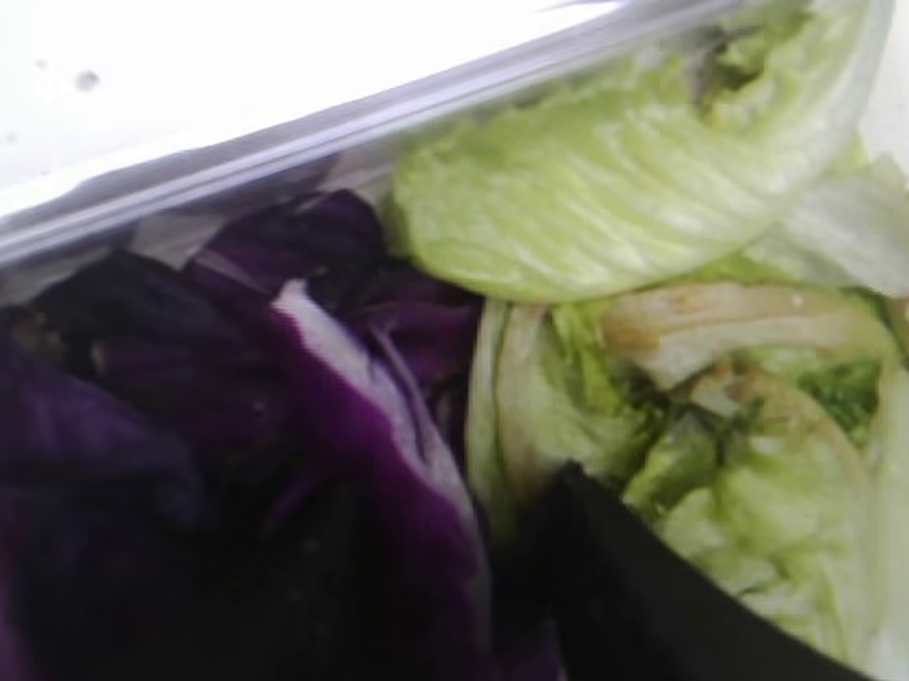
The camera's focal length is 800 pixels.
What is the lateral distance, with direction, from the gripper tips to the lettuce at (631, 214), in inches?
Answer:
1.0 in to the right
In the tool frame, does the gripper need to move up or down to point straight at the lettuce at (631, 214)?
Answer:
up
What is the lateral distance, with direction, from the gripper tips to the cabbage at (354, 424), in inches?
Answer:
0.6 in to the left
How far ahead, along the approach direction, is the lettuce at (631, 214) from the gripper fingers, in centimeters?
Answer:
1.2 cm
